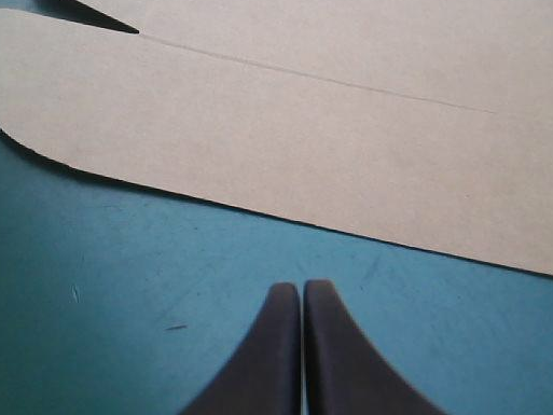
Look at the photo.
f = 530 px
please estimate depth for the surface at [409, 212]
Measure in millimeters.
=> About 299 mm
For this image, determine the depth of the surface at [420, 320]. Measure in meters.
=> About 0.270 m
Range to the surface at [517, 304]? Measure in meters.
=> About 0.277 m
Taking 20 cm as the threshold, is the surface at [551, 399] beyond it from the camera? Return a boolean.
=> True
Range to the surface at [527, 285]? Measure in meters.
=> About 0.283 m
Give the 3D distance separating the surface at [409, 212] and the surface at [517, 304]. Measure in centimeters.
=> About 7.3 cm
